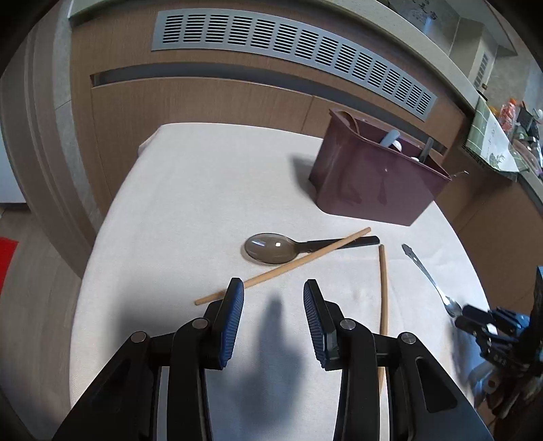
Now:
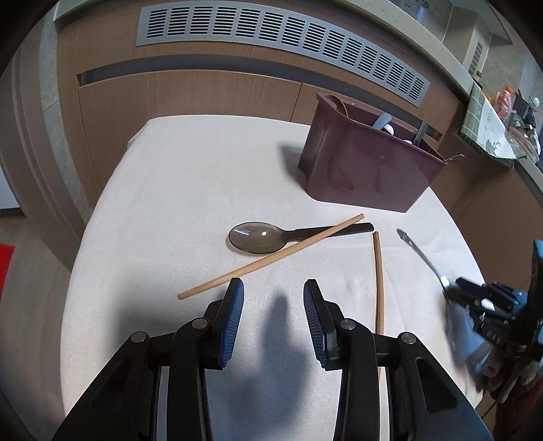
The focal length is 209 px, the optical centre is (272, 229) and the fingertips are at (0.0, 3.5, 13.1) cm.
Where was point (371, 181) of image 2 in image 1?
[378, 195]
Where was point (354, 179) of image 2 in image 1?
[362, 193]
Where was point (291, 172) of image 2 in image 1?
[301, 185]
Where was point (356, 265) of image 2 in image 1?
[363, 276]
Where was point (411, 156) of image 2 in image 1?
[417, 172]
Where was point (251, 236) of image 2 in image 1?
[266, 247]
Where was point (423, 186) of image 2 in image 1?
[427, 200]
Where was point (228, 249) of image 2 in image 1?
[243, 259]
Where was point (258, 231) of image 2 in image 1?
[272, 242]
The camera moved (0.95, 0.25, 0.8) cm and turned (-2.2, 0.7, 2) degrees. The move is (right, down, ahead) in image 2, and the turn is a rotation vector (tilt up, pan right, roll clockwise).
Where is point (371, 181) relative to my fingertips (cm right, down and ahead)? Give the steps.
Match in image 1: (378, 195)
Lens distortion: too large to triangulate
Estimated depth ≈ 21.8 cm
Right of the camera ≈ 11.5 cm
Down from the camera ≈ -5.6 cm
From the fingertips = (right, down, depth) − fingertips = (11.5, -5.6, 21.8) − (0.0, 3.5, 13.1) = (11.5, -9.1, 8.7) cm
Between the fingers? no
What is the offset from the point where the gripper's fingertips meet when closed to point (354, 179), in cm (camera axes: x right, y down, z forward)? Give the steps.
Match in image 1: (362, 193)
Lens distortion: small
Without the rotation = (362, 193) rotated by (2.2, -0.7, -2) degrees = (358, 182)
Parallax in x = 358 − 354 = 4 px, too small to triangulate
Estimated depth ≈ 21.5 cm
Right of the camera ≈ 9.1 cm
Down from the camera ≈ -5.5 cm
From the fingertips = (right, down, depth) − fingertips = (9.1, -5.5, 21.5) − (0.0, 3.5, 13.1) = (9.1, -9.0, 8.4) cm
Between the fingers? no
